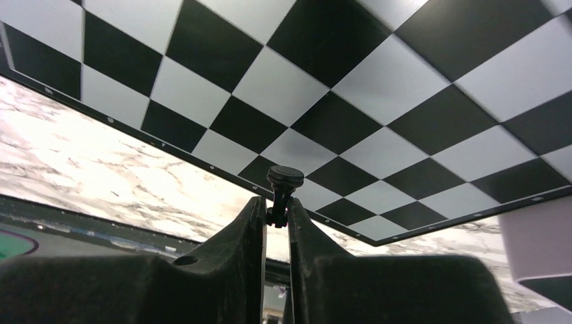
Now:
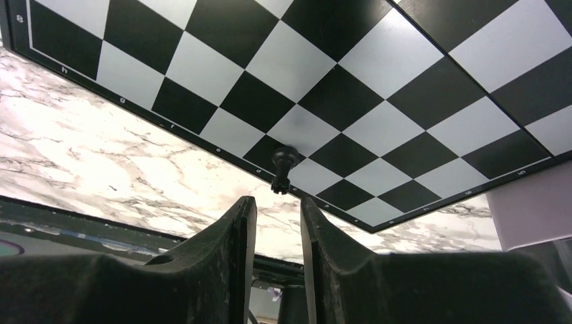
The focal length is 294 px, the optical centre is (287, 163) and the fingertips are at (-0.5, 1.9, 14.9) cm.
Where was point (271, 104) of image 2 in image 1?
[262, 127]
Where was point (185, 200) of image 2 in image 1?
[186, 207]
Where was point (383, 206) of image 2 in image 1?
[386, 224]
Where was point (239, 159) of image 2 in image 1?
[234, 176]
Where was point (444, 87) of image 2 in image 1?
[450, 115]
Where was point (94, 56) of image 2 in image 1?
[75, 78]
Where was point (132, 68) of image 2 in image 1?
[116, 90]
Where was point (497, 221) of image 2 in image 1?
[508, 246]
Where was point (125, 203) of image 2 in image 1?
[128, 207]
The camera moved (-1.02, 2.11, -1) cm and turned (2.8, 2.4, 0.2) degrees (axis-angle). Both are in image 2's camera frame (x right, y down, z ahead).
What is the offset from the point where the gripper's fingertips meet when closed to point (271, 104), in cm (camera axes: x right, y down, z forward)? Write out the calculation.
In image 1: (262, 127)
Lens distortion: small
Without the rotation = (262, 127) rotated by (-2.8, -2.4, -0.2) degrees = (250, 141)
Shift in y = 141 - 104 = 37 px
Pixels from centre = 141 - 163 = -22 px
Depth = (focal length * move down - pixels from centre * move ahead) / shift = (294 * 2.11 - (-22) * (-1)) / 37 = (620.34 - 22) / 37 = 598.34 / 37 = 16.2 cm
Right of the camera = (x - centre x) * depth / focal length = (271 - 287) * 16.2 / 294 = -0.9 cm
Down from the camera = (y - centre y) * depth / focal length = (104 - 163) * 16.2 / 294 = -3.3 cm
From the fingertips = (right, down, depth) - fingertips = (-0.9, -3.3, 16.2) - (-0.5, 1.9, 14.9) = (-0.4, -5.2, 1.3) cm
Between the fingers? no
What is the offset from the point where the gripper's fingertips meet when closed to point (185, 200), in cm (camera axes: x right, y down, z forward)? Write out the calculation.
In image 1: (186, 207)
Lens distortion: small
Without the rotation = (186, 207) rotated by (-2.8, -2.4, -0.2) degrees = (171, 223)
Shift in y = 223 - 200 = 23 px
Pixels from centre = 223 - 163 = 60 px
Depth = (focal length * move down - pixels from centre * move ahead) / shift = (294 * 2.11 - 60 * (-1)) / 23 = (620.34 - (-60)) / 23 = 680.34 / 23 = 29.6 cm
Right of the camera = (x - centre x) * depth / focal length = (185 - 287) * 29.6 / 294 = -10.3 cm
Down from the camera = (y - centre y) * depth / focal length = (200 - 163) * 29.6 / 294 = 3.7 cm
From the fingertips = (right, down, depth) - fingertips = (-10.3, 3.7, 29.6) - (-0.5, 1.9, 14.9) = (-9.8, 1.8, 14.7) cm
Between the fingers? no
